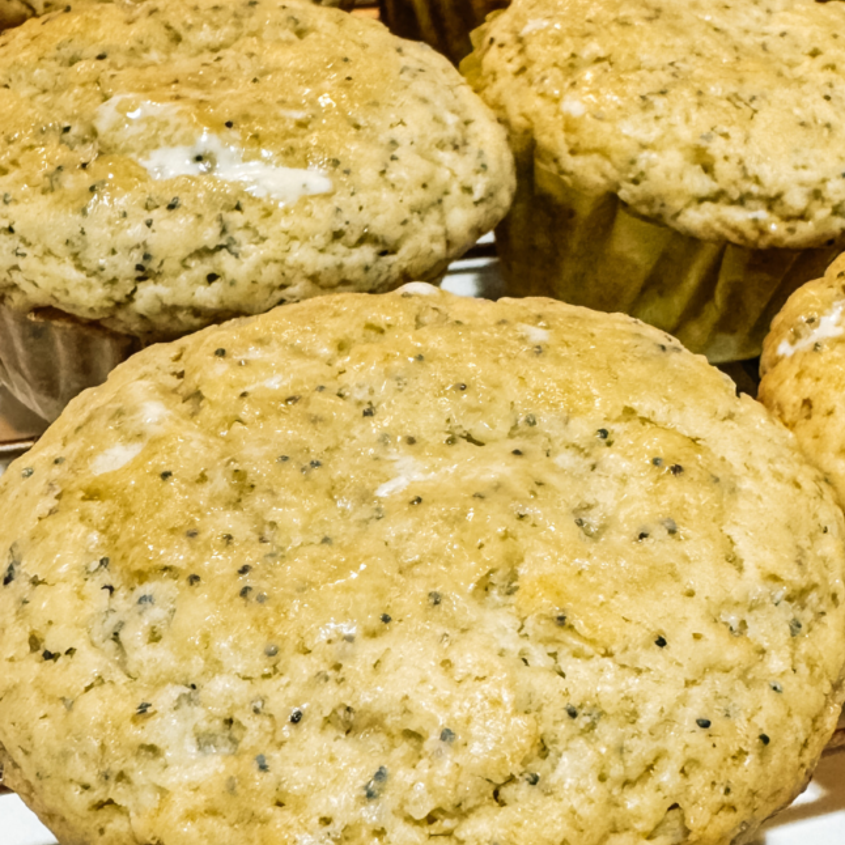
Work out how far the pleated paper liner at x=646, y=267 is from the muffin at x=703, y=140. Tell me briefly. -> Around 2.6 centimeters, point to point.
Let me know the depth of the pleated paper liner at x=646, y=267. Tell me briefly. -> Approximately 24.3 centimeters.
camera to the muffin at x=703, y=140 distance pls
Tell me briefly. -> Somewhere near 22.2 centimeters.
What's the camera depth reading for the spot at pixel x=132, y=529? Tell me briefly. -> I'd estimate 17.1 centimeters.
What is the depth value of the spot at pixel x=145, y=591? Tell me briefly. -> The camera is 16.8 centimeters from the spot at pixel x=145, y=591.
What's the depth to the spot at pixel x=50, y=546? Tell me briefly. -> It's roughly 17.2 centimeters from the lens.
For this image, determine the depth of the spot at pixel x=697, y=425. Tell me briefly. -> It's roughly 18.6 centimeters from the lens.
